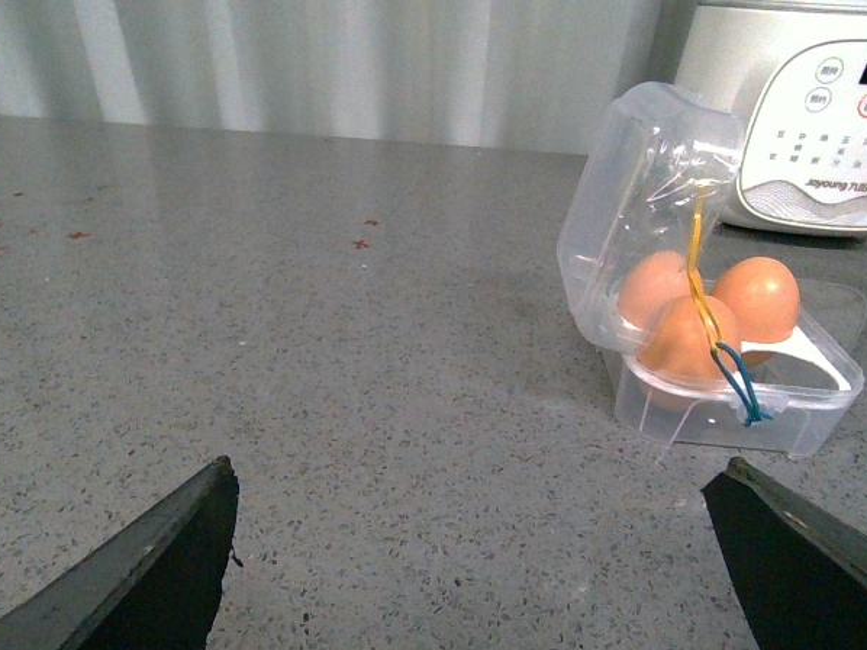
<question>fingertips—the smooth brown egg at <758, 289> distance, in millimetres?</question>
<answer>237</answer>
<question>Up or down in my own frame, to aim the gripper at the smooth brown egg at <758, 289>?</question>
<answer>down</answer>
